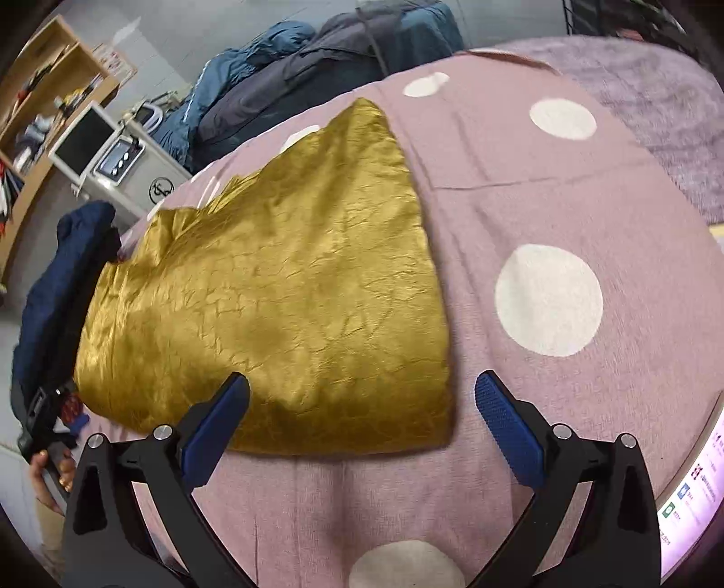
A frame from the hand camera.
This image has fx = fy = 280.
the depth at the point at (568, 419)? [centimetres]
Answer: Approx. 10.2 cm
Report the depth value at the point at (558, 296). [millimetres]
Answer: Approx. 132 mm
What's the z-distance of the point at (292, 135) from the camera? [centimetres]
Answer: Approx. 38.8 cm
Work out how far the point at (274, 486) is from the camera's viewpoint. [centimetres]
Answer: Approx. 16.3 cm
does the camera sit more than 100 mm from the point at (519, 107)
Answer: Yes
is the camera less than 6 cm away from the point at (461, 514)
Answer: No
